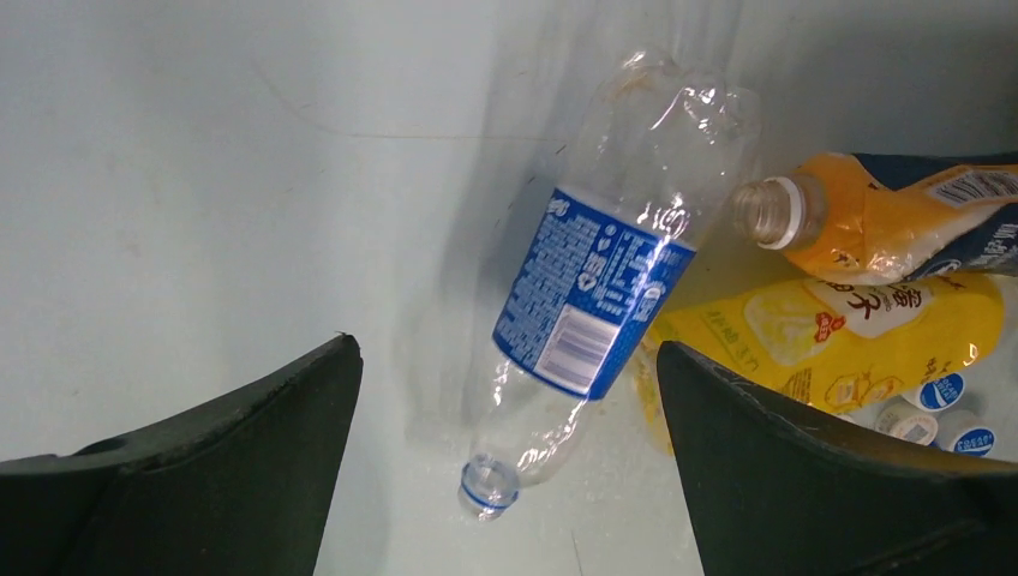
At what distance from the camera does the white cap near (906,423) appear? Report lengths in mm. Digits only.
300

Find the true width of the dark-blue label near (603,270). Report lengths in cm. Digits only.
5.8

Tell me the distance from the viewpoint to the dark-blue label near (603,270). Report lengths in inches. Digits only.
8.1

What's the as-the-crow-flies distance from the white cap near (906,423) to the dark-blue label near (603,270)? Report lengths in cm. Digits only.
23.4

